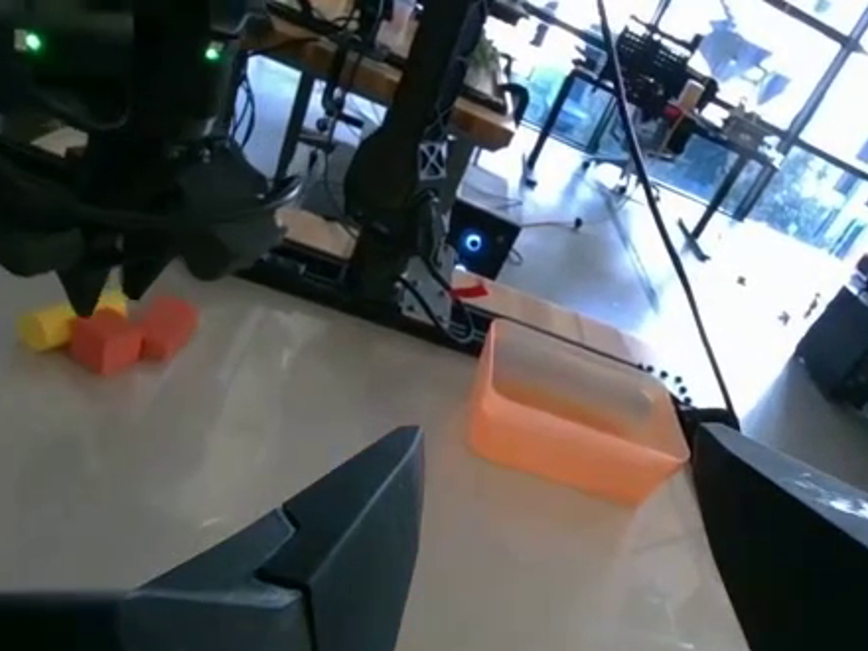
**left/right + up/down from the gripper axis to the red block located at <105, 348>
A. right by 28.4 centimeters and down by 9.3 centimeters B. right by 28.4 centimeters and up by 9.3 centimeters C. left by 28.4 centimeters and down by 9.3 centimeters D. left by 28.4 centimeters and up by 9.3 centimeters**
C

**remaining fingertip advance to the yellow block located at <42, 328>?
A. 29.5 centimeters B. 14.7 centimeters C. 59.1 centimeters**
A

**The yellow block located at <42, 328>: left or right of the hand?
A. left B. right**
A

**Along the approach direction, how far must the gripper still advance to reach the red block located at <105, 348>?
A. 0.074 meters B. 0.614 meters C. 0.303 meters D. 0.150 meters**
C

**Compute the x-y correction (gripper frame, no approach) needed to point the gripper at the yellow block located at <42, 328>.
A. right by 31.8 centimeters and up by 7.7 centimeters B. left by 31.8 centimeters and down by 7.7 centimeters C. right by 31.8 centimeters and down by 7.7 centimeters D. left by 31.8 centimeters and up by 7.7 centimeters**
B

